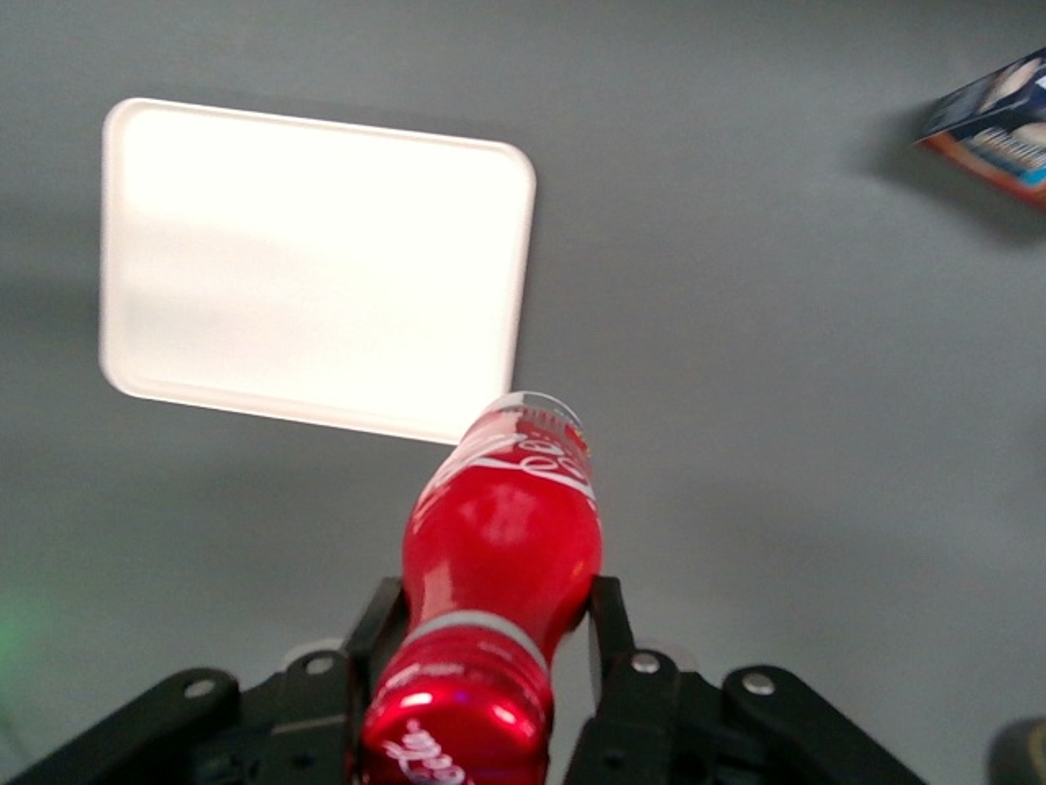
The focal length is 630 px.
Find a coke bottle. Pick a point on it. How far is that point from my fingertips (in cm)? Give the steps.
Where the fingertips would meet: pixel (491, 609), depth ≈ 15.5 cm
Coke bottle: pixel (499, 591), depth ≈ 12.8 cm
Forward = object depth - fingertip depth = 12.8 - 15.5 = -2.7 cm
Right of the fingertips ≈ 0.3 cm
Down from the fingertips ≈ -1.3 cm
Straight-line distance = √(forward² + right² + down²) = √((-2.7)² + 0.3² + (-1.3)²) = 3.0 cm
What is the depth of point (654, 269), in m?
0.553
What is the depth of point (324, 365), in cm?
58.2
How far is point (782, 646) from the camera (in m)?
0.607
